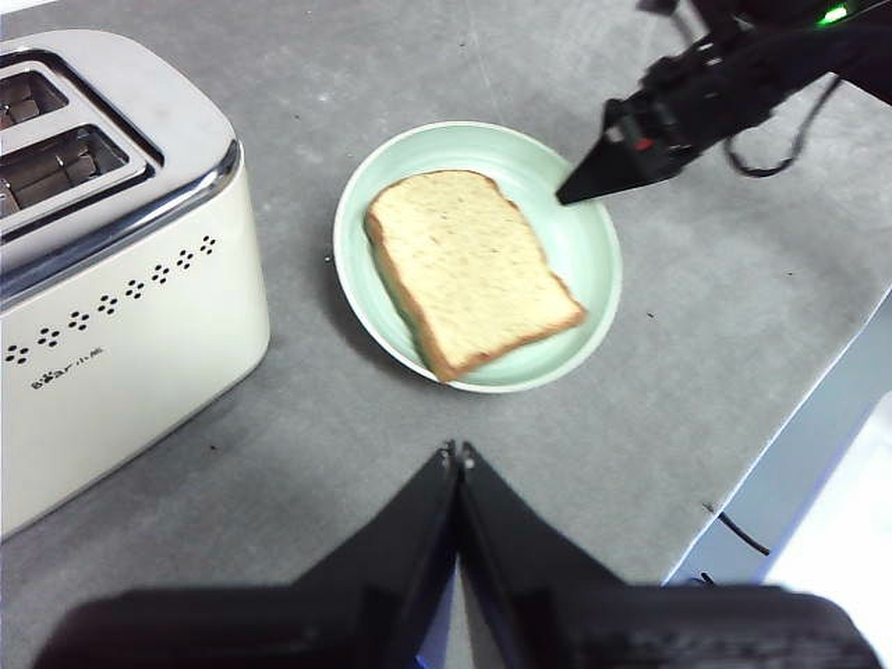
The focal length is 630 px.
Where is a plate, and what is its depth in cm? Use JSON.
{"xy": [558, 244], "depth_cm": 50.6}
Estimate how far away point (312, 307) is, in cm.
47.0
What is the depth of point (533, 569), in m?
0.081
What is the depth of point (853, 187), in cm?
64.3
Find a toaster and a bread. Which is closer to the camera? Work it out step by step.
Toaster: at (113, 279), depth ≈ 27.6 cm
Bread: at (467, 266), depth ≈ 45.8 cm
Compare the depths: 27.6 < 45.8
Closer: toaster
